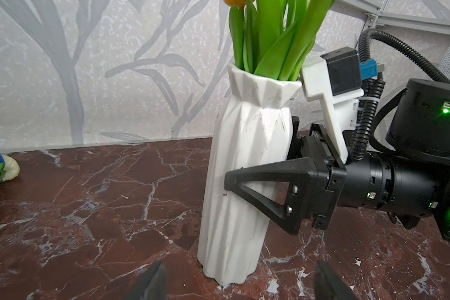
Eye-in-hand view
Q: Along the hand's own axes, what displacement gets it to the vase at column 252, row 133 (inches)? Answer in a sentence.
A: 0.6 inches to the right, 0.2 inches up and 4.8 inches forward to get there.
